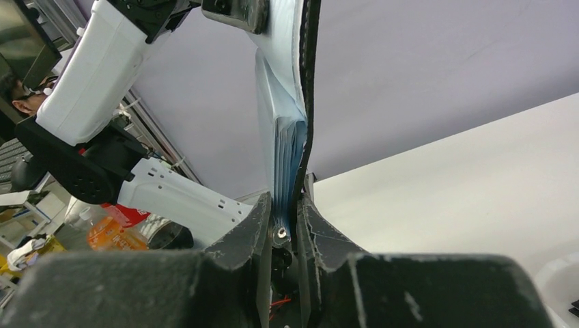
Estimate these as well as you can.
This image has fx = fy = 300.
Distance from camera: which is greater, the point at [389, 207] or the point at [418, 292]? Answer in a sentence.

Measured from the camera, the farther of the point at [389, 207] and the point at [418, 292] is the point at [389, 207].

How much extra depth does the point at [463, 191] have over the point at [494, 248] (cm)? Roughly is fine. Answer in a sentence.

The extra depth of the point at [463, 191] over the point at [494, 248] is 10 centimeters.

Is it more than 20 centimeters from the camera to the point at [555, 270]?

Yes.

Find the distance between the point at [328, 31] and the camera. Report lengths in cm. Roughly is fine. Answer in a sentence.

The depth of the point at [328, 31] is 58 centimeters.

How much distance lies between the point at [389, 207] and the point at [418, 292], point to point (cm)? Roughly is fine. Answer in a sentence.

A string stretched from the point at [389, 207] to the point at [418, 292] would measure 57 centimeters.

At what distance from the camera does the point at [303, 232] appear (cm)? Roughly is fine. Answer in a sentence.

The point at [303, 232] has a depth from the camera of 9 centimeters.

Say how far the point at [328, 31] is from the point at [463, 191]. Report lengths in cm. Roughly is fine. Answer in a sentence.

Between the point at [328, 31] and the point at [463, 191], the distance is 39 centimeters.

